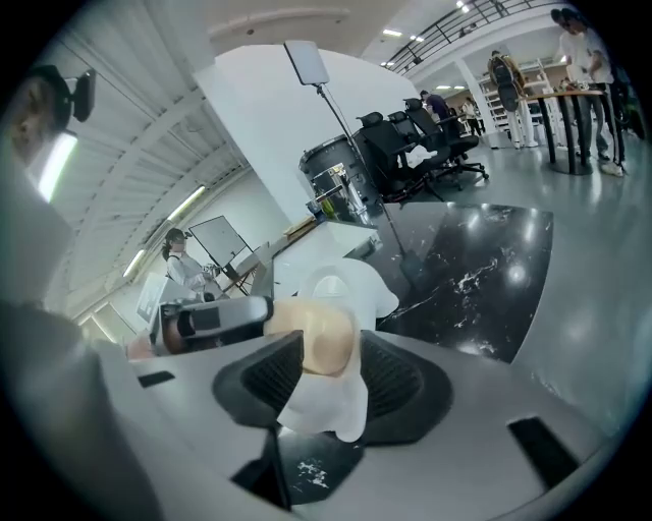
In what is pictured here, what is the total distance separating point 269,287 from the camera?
450 millimetres

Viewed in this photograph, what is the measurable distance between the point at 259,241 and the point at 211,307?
505.4cm

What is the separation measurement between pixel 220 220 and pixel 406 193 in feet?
12.015

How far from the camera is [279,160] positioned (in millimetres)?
1250

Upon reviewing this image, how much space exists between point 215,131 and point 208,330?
11.786ft

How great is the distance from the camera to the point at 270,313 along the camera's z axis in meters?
0.144

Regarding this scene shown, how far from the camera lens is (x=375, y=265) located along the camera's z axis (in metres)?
0.257

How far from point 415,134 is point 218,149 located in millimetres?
3875

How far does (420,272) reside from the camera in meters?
0.187

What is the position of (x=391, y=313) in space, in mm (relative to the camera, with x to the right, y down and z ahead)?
(75, 68, 165)

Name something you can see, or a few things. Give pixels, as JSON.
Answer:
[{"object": "soap", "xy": [321, 342]}, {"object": "white holder", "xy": [346, 291]}]

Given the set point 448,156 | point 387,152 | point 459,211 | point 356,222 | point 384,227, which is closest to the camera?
point 459,211

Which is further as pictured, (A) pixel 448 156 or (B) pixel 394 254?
(A) pixel 448 156

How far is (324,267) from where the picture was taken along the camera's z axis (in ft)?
0.560

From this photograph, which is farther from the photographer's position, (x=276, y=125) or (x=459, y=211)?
(x=276, y=125)

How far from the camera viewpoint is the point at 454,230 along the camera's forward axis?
0.204 metres

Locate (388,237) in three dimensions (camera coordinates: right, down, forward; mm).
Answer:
(128, -39, 305)

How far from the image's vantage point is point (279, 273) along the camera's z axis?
51.2 centimetres
